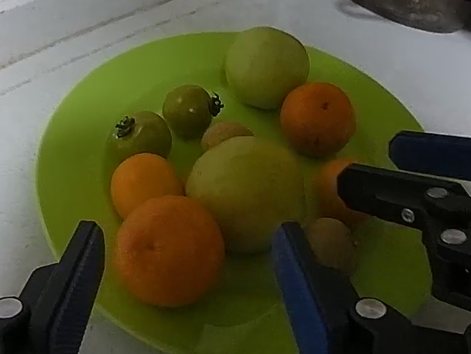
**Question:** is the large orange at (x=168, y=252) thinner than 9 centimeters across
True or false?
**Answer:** True

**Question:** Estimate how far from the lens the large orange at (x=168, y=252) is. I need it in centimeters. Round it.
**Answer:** 13 centimeters from the camera.

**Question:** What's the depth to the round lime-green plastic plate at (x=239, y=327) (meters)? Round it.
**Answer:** Close to 0.14 meters.

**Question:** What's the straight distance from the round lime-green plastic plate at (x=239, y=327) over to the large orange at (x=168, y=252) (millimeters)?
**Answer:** They're about 46 millimeters apart.

